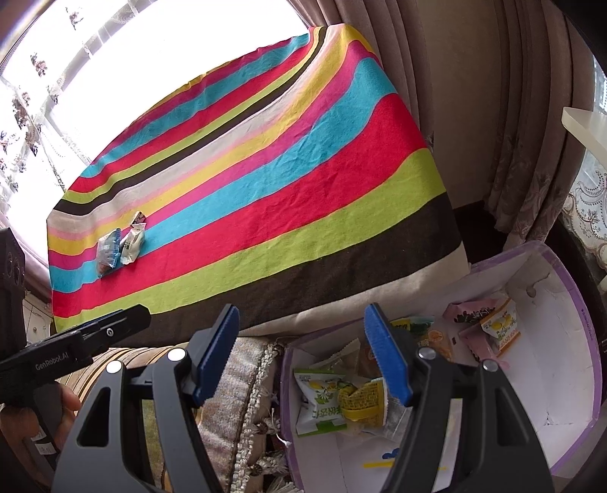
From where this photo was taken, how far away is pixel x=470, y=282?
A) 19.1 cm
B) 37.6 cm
A)
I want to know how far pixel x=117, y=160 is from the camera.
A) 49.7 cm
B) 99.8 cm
A)
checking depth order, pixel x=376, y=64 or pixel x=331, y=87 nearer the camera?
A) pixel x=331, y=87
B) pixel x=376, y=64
B)
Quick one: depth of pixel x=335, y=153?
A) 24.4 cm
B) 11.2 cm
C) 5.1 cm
A)
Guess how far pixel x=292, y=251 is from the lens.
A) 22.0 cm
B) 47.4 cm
A)
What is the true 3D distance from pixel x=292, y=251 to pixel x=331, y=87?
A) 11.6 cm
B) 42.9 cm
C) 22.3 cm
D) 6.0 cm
C)
